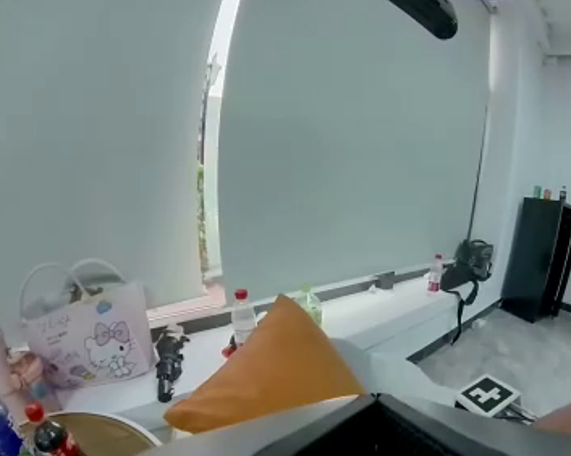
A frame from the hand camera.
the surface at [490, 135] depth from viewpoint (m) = 1.343
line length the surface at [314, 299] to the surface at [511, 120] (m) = 1.820
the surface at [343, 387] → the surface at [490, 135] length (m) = 1.941
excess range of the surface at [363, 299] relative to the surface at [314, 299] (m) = 0.324
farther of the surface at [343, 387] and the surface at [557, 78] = surface at [557, 78]
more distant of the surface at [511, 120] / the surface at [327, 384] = surface at [511, 120]
